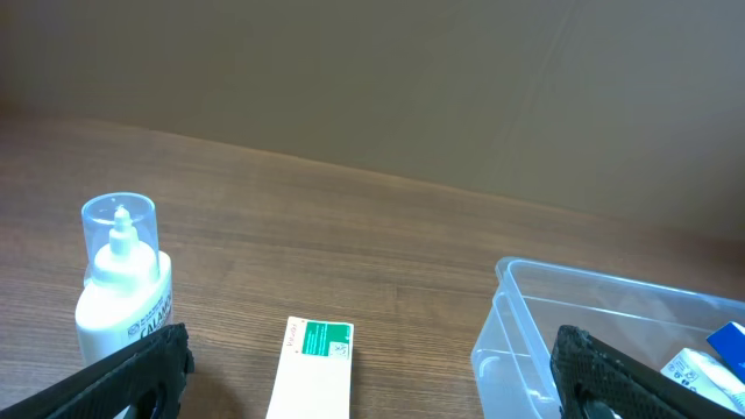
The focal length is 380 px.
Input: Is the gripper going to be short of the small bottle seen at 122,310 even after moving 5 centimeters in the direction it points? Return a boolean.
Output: True
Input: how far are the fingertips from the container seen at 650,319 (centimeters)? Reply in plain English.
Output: Distance from the fingertips to the container seen at 650,319: 32.9 centimeters.
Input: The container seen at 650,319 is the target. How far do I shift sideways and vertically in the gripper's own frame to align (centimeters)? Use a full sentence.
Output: To line the gripper up with the container seen at 650,319 in its own frame, it should move 23.5 centimeters to the right and 15.1 centimeters down.
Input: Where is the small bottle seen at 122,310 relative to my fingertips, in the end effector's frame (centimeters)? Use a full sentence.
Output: Move 12.3 centimeters to the left, 5.3 centimeters down and 7.3 centimeters forward.
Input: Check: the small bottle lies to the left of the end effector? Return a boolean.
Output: True
